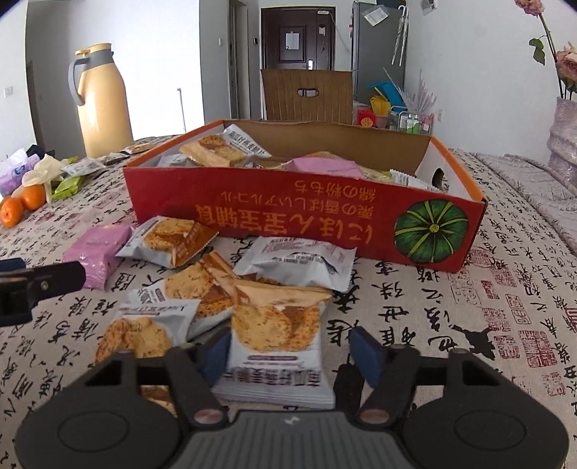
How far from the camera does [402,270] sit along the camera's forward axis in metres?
0.21

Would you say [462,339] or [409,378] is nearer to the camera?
[409,378]

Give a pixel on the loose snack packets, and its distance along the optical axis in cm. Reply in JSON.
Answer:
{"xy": [277, 326], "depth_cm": 14.9}

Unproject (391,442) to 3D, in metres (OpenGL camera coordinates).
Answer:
(0.021, -0.040, -0.042)

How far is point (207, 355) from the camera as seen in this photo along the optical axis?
9.0cm

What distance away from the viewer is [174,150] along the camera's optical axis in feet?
1.04

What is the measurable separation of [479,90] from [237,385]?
1527mm

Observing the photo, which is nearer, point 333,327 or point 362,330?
point 362,330

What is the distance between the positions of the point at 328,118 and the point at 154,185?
1.03m

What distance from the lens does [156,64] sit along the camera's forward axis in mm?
2235

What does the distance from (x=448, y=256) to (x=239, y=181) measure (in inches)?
6.87

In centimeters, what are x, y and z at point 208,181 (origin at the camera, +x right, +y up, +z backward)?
(-6.5, 4.4, -22.1)

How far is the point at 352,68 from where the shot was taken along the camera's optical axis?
254.4 centimetres

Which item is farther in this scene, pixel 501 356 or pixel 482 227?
pixel 482 227

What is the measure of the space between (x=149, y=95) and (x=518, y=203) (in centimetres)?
308.7

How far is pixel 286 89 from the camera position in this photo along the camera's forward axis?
1068 millimetres

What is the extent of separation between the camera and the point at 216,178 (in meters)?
0.22

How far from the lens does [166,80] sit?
233.6cm
